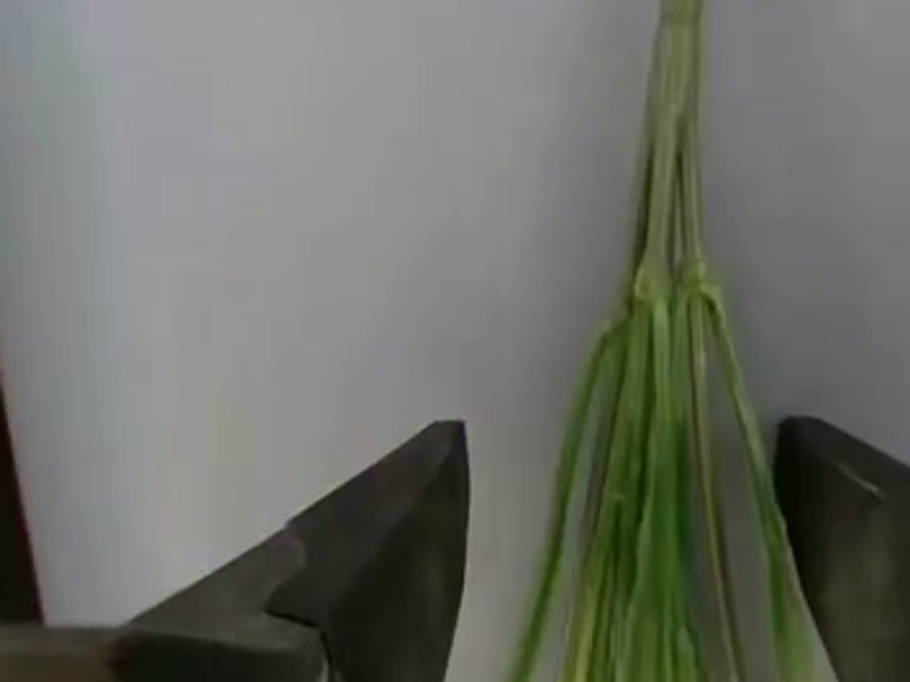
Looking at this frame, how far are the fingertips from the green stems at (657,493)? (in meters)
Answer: roughly 0.006 m
